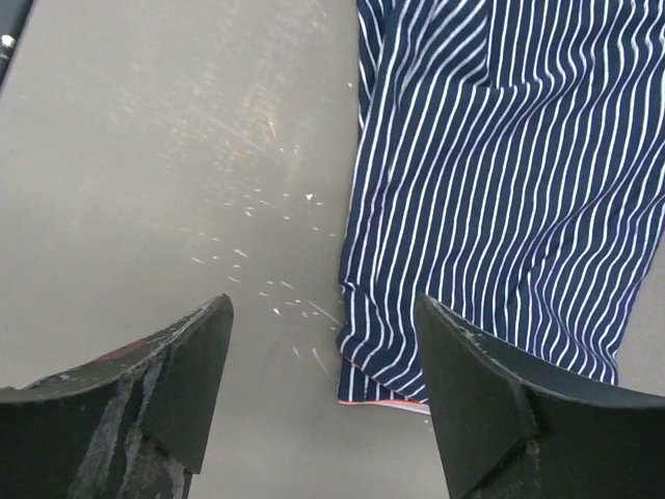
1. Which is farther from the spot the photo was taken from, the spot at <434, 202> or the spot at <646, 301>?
the spot at <646, 301>
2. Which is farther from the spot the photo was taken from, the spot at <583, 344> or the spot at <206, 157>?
the spot at <583, 344>
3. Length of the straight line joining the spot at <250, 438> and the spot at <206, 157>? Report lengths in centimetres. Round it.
roughly 14 cm
